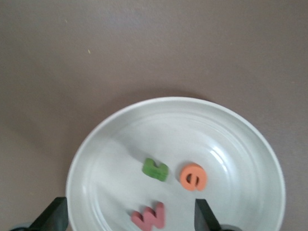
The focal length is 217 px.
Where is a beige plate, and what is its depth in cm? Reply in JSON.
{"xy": [96, 147], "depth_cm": 19.9}
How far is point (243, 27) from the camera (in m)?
0.190
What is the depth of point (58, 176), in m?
0.225
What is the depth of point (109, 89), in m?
0.205
